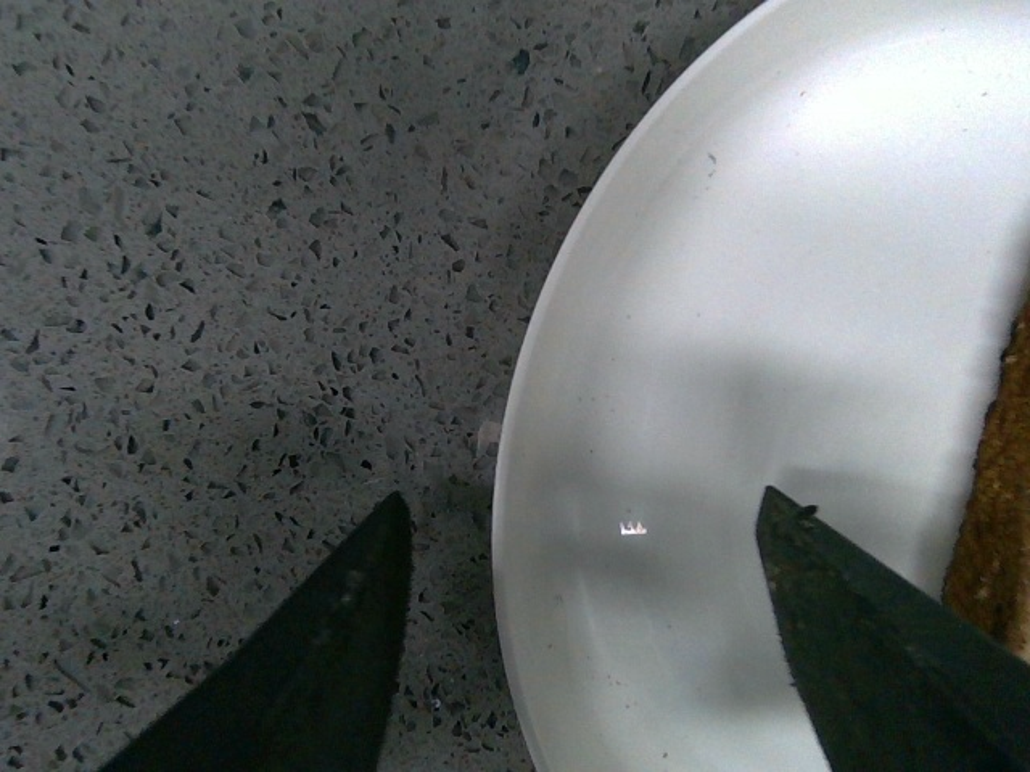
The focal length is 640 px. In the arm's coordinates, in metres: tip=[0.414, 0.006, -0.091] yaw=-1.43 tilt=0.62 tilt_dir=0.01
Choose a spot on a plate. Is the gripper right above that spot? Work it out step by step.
Plate: pixel (784, 288)
Going straight down, the gripper lands at: (574, 509)
Offset right in the image ~ 0.035 m
Offset up in the image ~ 0.038 m
Image right, in the arm's axes = (cos(yaw), sin(yaw)) = (cos(-1.43), sin(-1.43)) = (0.140, -0.990)
Image up, in the arm's axes = (-sin(yaw), cos(yaw)) = (0.990, 0.140)
Move = offset right * image right + offset up * image up = 0.035 * (0.140, -0.990) + 0.038 * (0.990, 0.140) = (0.043, -0.029) m
New position = tip + move = (0.414, 0.006) + (0.043, -0.029) = (0.457, -0.023) m
Length of the move = sqrt(0.043**2 + (-0.029)**2) = 0.052 m
Lined up (within 0.02 m)? 0.052 >= 0.02, so no
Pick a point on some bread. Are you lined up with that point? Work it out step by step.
Bread: pixel (988, 571)
Going straight down, the gripper lands at: (574, 509)
Offset right in the image ~ 0.067 m
Offset up in the image ~ -0.009 m
Image right, in the arm's axes = (cos(yaw), sin(yaw)) = (cos(-1.43), sin(-1.43)) = (0.140, -0.990)
Image up, in the arm's axes = (-sin(yaw), cos(yaw)) = (0.990, 0.140)
Move = offset right * image right + offset up * image up = 0.067 * (0.140, -0.990) + (-0.009) * (0.990, 0.140) = (0.000, -0.068) m
New position = tip + move = (0.414, 0.006) + (0.000, -0.068) = (0.414, -0.062) m
Length of the move = sqrt(0.000**2 + (-0.068)**2) = 0.068 m
Lined up (within 0.02 m)? 0.068 >= 0.02, so no
